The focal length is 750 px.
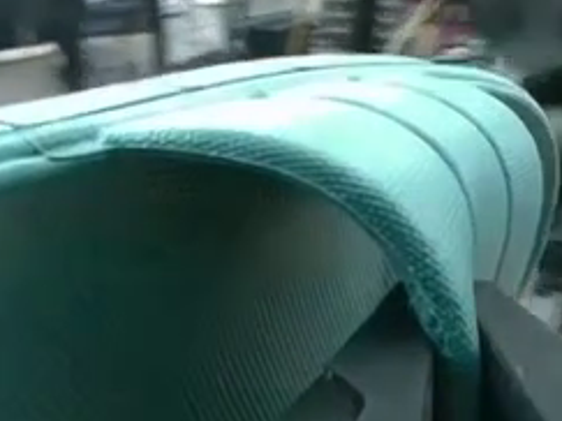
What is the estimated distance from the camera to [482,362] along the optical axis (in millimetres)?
83

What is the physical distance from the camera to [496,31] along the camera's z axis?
331 mm

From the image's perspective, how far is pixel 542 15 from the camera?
1.079ft

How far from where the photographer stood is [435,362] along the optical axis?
8.1 cm

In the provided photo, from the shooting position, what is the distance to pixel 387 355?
80mm

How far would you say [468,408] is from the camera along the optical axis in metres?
0.083

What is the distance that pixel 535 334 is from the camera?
83mm

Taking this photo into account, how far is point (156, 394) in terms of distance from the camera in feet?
0.456

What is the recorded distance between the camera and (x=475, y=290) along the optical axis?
0.325ft
